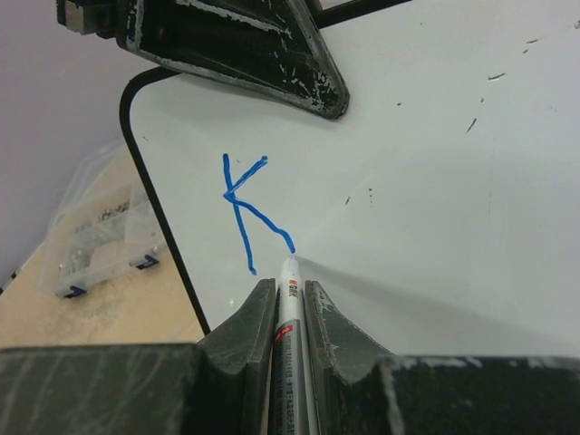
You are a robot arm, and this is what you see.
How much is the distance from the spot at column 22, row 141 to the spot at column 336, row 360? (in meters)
0.696 m

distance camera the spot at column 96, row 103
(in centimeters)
66.9 cm

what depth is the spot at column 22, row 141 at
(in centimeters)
60.9 cm

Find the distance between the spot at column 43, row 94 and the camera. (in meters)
0.610 m

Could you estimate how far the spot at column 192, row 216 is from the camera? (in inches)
7.9 in

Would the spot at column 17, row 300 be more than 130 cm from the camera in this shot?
no

